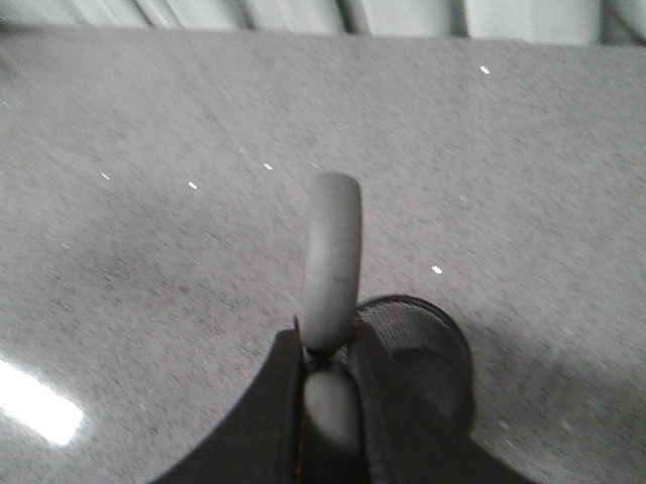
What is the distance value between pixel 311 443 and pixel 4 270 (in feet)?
1.96

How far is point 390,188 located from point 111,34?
57.7cm

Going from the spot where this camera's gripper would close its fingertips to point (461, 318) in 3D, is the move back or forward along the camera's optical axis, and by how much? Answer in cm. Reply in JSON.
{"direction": "forward", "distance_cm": 26.5}

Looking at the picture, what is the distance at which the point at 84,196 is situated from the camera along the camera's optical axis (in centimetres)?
59.2

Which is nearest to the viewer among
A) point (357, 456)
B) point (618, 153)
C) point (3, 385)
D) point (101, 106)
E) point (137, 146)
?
point (357, 456)

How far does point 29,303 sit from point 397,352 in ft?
1.34

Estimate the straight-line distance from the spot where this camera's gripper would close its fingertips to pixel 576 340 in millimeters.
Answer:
295

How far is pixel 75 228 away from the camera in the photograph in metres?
0.56

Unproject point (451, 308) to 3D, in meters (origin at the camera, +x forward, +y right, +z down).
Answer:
(0.389, 0.098, 0.060)

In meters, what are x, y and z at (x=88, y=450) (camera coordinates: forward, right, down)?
(0.414, -0.198, 0.182)

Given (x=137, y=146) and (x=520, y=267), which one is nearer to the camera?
(x=520, y=267)

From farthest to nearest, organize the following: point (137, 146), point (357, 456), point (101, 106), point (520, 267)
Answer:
1. point (101, 106)
2. point (137, 146)
3. point (520, 267)
4. point (357, 456)

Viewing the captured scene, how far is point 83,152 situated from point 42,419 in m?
0.34

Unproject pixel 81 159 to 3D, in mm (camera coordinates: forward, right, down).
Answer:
(631, -311, -91)

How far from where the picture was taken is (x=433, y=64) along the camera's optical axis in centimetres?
54.1

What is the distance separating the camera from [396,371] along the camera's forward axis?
9.0 centimetres

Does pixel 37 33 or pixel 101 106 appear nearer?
pixel 101 106

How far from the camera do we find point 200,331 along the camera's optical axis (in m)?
0.45

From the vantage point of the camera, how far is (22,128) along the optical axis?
2.336 ft

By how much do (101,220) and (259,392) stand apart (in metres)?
0.54

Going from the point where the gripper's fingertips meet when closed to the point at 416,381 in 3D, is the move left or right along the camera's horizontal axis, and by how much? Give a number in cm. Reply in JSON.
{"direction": "right", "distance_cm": 5.4}

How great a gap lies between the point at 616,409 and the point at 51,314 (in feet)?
1.65

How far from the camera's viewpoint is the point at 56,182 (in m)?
0.62

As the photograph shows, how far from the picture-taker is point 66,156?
0.65 meters

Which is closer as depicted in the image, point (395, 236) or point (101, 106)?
point (395, 236)

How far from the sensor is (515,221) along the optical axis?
41.3cm

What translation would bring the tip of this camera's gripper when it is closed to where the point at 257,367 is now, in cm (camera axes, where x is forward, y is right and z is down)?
(29.2, -5.8, 8.1)
